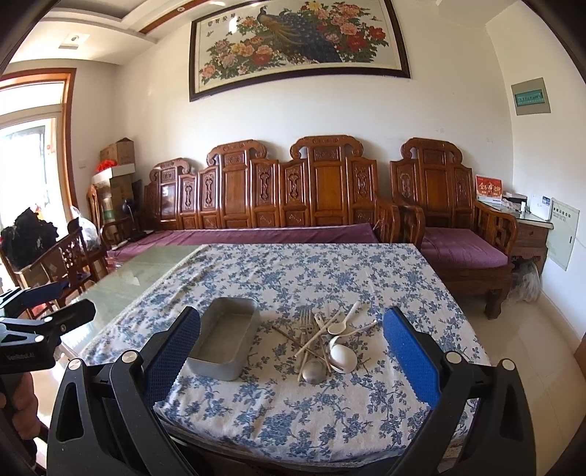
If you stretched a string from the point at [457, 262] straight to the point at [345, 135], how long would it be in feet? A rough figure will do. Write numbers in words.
four feet

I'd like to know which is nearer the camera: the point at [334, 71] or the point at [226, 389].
the point at [226, 389]

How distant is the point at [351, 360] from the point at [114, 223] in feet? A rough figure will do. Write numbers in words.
seven feet

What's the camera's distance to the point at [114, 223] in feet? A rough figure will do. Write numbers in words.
five feet

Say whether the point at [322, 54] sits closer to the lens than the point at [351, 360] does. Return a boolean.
false

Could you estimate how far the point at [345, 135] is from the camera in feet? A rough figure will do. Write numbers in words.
five feet

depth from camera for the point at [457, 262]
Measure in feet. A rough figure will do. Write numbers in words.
three feet

